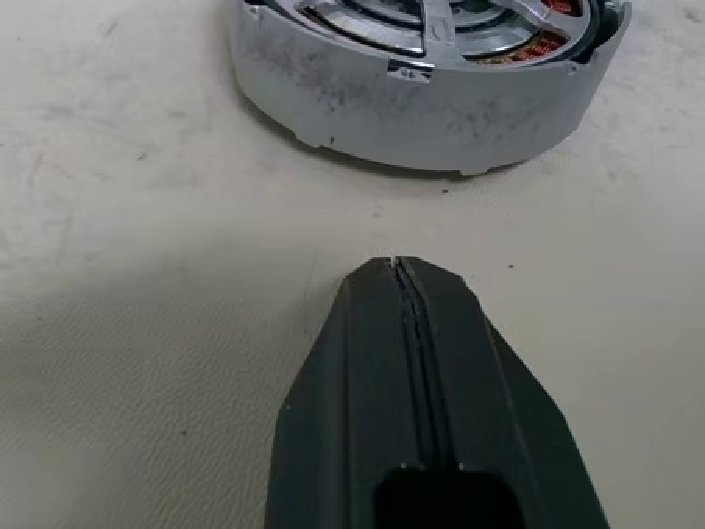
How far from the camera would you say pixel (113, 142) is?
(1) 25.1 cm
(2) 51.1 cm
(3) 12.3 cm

3

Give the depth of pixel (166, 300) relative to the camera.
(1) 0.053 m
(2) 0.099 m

2

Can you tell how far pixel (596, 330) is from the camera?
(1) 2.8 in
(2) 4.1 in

2

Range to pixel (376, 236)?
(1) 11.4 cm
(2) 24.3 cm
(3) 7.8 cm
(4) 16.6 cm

1

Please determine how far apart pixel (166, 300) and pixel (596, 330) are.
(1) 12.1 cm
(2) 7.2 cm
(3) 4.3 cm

2

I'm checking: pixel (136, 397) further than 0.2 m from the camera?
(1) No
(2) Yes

1

